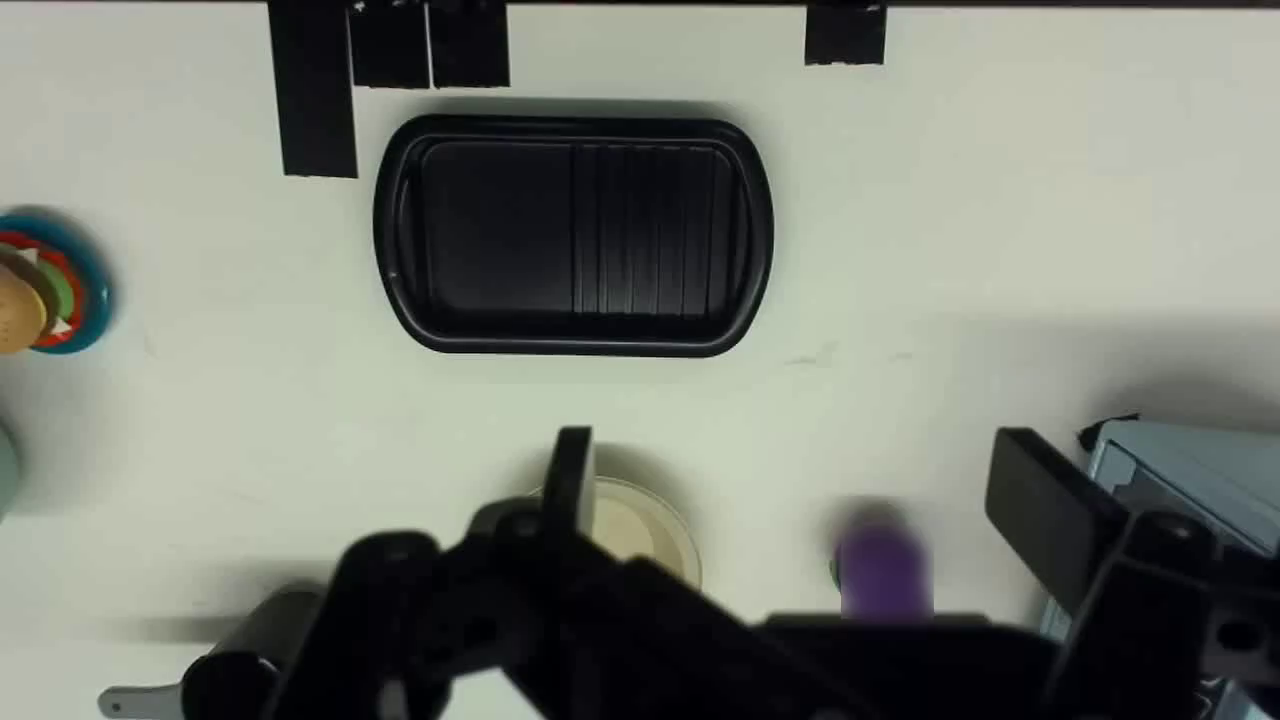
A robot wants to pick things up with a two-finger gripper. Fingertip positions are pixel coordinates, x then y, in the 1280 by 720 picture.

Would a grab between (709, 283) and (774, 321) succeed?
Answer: Yes

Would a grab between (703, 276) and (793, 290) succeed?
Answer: Yes

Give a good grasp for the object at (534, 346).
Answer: [[576, 310], [577, 368]]

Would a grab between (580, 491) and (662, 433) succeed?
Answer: No

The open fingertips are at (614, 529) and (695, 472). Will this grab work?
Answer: Yes

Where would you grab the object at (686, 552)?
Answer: [[617, 529], [710, 493]]

